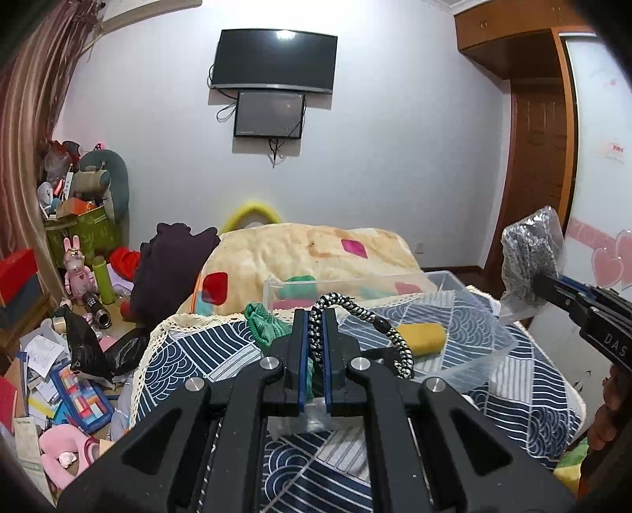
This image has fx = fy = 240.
**Question:** Would you say the blue patterned quilt at (190, 355) sits under 60 cm away from the camera? (yes/no)
**Answer:** yes

**Question:** What's the depth of the dark garment at (170, 268) in this frame? Reply in plain English.
**Answer:** Looks like 58.6 cm.

**Question:** How far is the yellow sponge at (423, 335) from me, looking through this camera? Reply in plain English.
**Answer:** Maybe 25.2 cm.

**Question:** In this picture, how far from the camera is the green knit cloth at (263, 323)? Reply in plain English.
**Answer:** Roughly 16.0 cm.

**Question:** Is it the case that the spot at (129, 266) lies farther from the camera than the spot at (510, 249)? (yes/no)
**Answer:** yes

